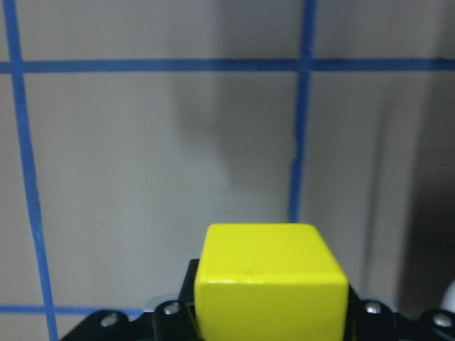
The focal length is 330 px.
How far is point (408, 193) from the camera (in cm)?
28.7
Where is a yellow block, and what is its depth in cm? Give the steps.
Pixel: (271, 283)
Endpoints: (195, 282), (348, 282)
Apparent size = 348 - 195 = 153 px
Physical size: about 4.9 cm
Distance = focal length * physical size / apparent size = 330 * 4.9 / 153 = 10.6 cm
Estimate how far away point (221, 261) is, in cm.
11.6
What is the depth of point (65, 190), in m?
0.296
